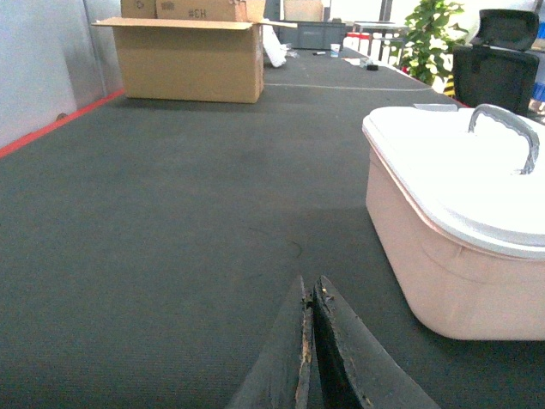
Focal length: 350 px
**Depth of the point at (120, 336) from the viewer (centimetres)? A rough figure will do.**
35 centimetres

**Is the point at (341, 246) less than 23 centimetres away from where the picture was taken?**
nope

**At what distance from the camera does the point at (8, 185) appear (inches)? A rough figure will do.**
25 inches

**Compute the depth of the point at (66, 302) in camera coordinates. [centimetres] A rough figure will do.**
38 centimetres

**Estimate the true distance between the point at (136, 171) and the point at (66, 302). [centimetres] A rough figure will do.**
36 centimetres

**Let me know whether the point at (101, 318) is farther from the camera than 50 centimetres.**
nope

